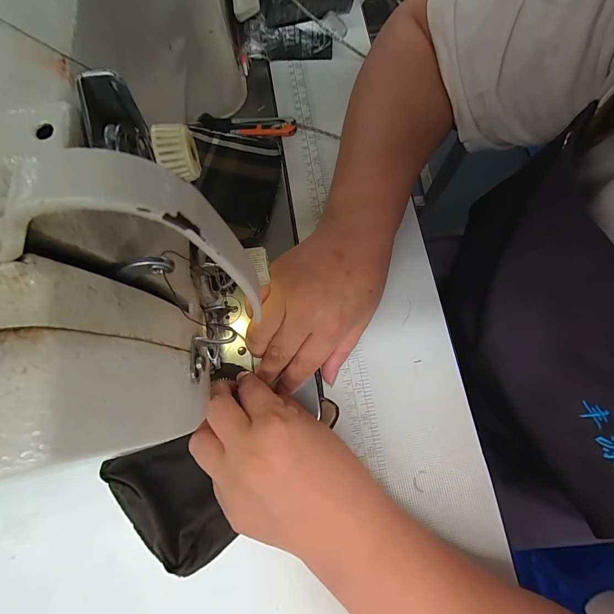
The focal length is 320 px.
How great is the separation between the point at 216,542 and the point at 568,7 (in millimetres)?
418

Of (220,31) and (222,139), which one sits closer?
(220,31)

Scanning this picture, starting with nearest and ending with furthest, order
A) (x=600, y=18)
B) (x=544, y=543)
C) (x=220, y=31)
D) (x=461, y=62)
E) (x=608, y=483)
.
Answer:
(x=600, y=18) < (x=608, y=483) < (x=461, y=62) < (x=220, y=31) < (x=544, y=543)

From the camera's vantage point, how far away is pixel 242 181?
321 millimetres

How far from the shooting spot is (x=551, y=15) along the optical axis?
19.5 cm

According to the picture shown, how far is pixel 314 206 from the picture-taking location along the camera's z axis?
317mm

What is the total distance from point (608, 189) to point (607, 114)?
0.043 m

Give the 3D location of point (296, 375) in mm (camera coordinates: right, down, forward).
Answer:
(-8, 53, 246)

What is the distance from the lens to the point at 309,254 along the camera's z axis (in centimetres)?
23.7

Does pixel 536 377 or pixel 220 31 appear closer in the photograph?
pixel 536 377

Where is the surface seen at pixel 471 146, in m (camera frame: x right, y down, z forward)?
(0.156, -0.152, 0.304)

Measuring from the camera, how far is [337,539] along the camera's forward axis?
0.181 meters

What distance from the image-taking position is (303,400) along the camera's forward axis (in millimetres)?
266

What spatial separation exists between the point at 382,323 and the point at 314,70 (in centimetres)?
29.3

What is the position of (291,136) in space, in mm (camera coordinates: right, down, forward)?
(-16, -177, 333)

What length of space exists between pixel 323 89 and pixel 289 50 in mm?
55

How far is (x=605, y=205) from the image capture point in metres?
0.195

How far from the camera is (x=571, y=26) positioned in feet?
0.621

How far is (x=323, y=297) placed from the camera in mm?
222

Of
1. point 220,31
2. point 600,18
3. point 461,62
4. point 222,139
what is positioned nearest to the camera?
point 600,18

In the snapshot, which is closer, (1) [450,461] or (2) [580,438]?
(2) [580,438]

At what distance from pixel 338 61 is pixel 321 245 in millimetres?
256

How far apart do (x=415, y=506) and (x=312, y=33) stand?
0.458 m
